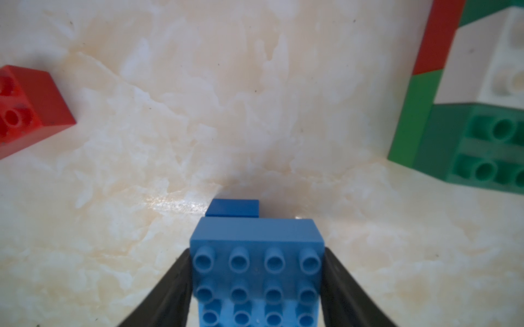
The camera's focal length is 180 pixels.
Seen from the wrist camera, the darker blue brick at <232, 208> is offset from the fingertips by 0.015 m to the left.
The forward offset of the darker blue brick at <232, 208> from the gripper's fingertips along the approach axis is 0.024 m.
